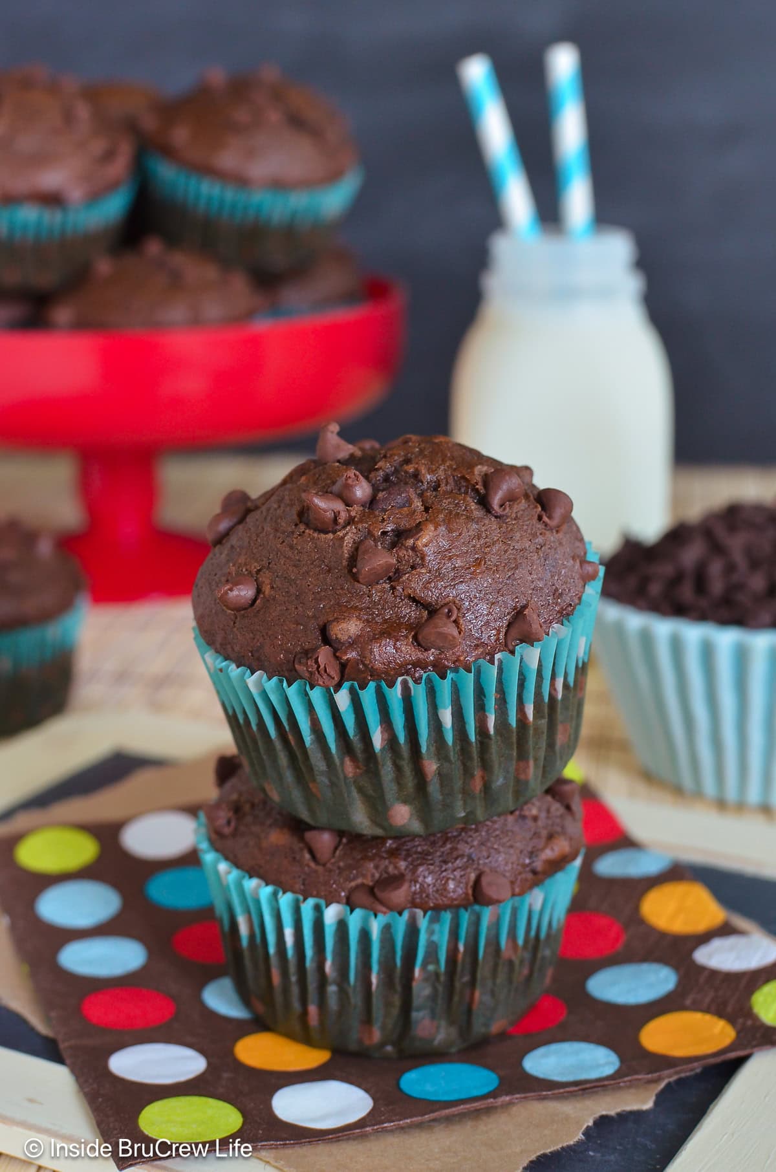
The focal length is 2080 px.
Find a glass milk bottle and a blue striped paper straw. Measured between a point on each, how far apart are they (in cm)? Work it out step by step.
Glass milk bottle: pixel (571, 379), depth ≈ 61.0 cm
Blue striped paper straw: pixel (570, 140), depth ≈ 60.8 cm
Gap across the image ≈ 7.0 cm
Depth gap = 61.0 - 60.8 = 0.2 cm
Straight-line distance = √(gap across the image² + depth gap²) = √(7.0² + 0.2²) = 7.0 cm
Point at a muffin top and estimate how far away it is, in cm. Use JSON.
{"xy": [387, 564], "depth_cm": 35.2}
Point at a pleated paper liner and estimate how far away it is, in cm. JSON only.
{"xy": [412, 735], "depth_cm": 35.9}
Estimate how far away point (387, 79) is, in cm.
80.0
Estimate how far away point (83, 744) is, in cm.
52.6
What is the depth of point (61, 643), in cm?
54.1
